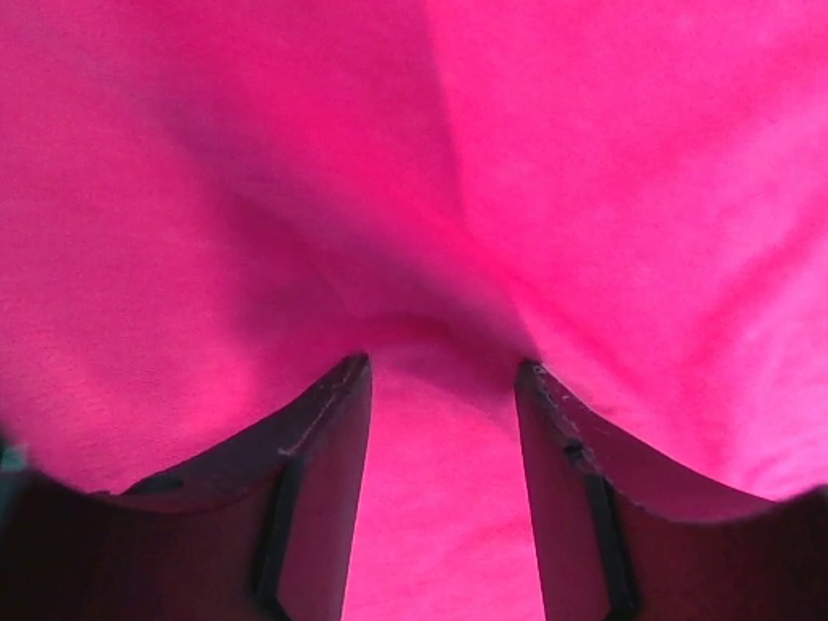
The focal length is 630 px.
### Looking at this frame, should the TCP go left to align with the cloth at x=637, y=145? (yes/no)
No

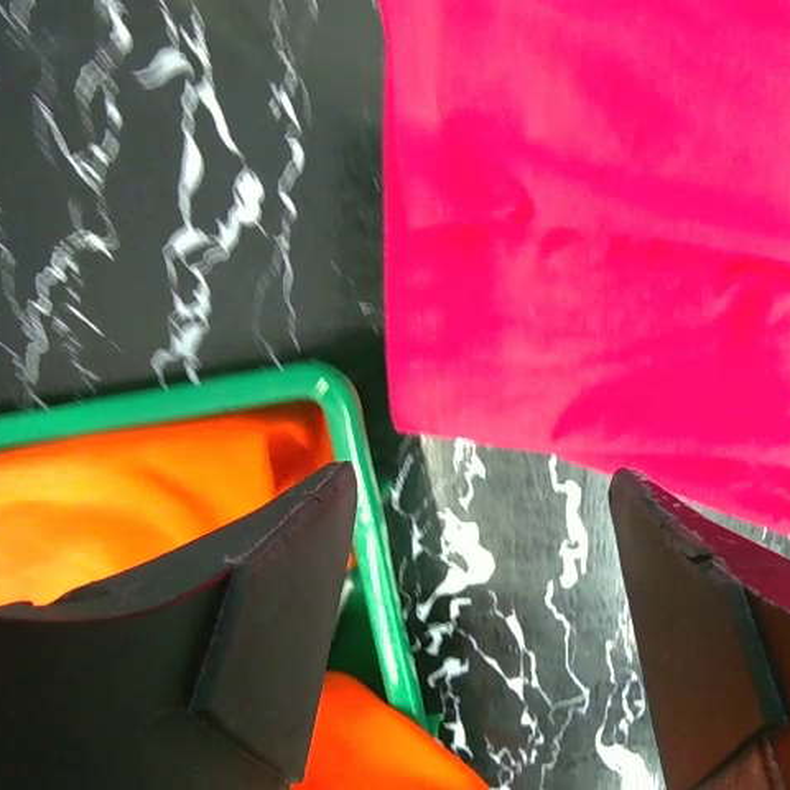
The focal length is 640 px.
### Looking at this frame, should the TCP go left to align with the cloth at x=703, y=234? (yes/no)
No

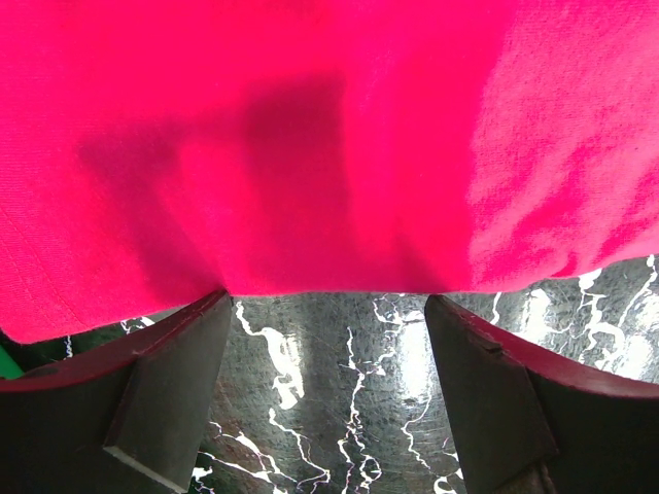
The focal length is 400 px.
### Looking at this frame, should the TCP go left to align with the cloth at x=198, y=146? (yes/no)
Yes

